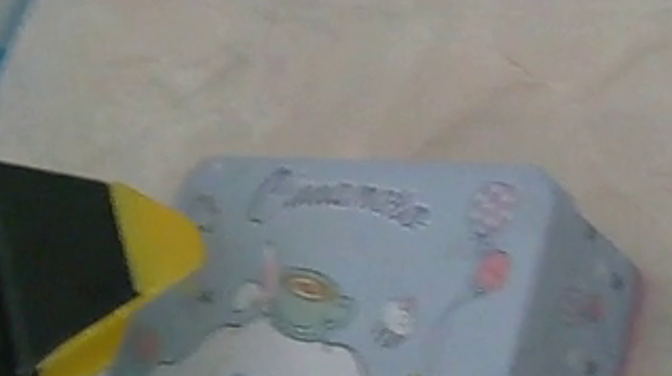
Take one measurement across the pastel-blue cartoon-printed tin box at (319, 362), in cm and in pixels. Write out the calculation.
Actual span ≈ 18.5 cm
Endpoints: (122, 356), (620, 373)
Span in pixels = √((620 - 122)² + (373 - 356)²) = 498 px
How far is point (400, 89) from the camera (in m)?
0.40
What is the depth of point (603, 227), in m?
0.31
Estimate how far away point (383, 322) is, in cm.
25.0
